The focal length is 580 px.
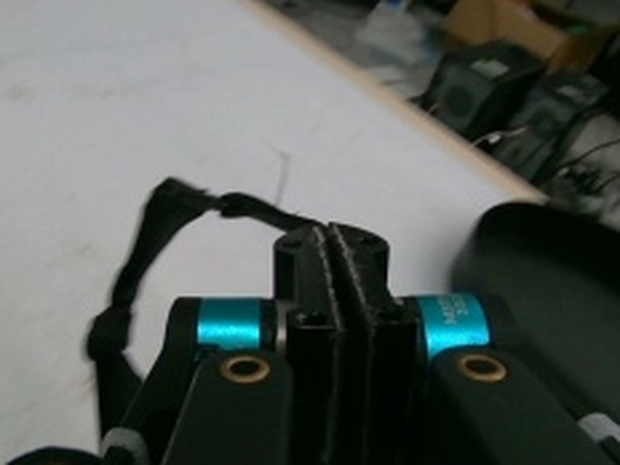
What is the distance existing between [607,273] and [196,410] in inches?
14.50

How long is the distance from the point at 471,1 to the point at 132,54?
2.353m

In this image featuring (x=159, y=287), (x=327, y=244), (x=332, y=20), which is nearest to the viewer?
(x=327, y=244)

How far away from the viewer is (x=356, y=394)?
82mm

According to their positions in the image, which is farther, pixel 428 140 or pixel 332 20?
pixel 332 20

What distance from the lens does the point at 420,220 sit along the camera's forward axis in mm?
371

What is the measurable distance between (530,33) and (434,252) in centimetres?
224.6

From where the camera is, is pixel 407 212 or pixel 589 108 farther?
pixel 589 108

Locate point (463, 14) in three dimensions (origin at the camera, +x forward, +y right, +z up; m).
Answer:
(2.516, 0.636, 0.909)

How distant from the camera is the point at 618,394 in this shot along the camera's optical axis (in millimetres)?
306

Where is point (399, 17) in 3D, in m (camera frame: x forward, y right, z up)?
(2.654, 0.391, 0.955)

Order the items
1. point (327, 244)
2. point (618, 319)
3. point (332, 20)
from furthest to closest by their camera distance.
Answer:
point (332, 20)
point (618, 319)
point (327, 244)

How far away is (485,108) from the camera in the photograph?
1536 millimetres

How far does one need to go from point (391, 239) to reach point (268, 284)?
0.093 meters

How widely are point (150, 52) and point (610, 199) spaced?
185.7 cm

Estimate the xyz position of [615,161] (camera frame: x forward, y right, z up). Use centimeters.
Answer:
(224.0, 112.2, 25.8)

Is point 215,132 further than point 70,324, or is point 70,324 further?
point 215,132

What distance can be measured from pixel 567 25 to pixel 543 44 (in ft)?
0.569

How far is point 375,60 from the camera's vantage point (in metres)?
2.303

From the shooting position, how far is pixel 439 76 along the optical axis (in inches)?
61.20

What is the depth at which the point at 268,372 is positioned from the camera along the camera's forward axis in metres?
0.068

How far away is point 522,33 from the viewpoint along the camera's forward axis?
2.339 metres

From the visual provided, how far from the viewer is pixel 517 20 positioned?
7.708 ft
